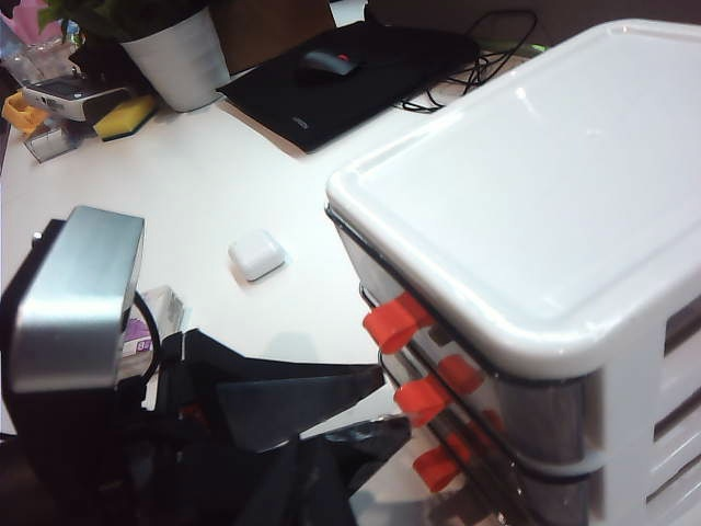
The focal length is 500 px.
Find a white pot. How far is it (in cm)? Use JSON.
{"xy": [181, 57], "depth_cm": 82.3}
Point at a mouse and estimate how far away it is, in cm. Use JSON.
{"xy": [320, 65], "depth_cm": 70.3}
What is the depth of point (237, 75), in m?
0.94
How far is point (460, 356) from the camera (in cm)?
14.9
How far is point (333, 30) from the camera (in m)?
0.91
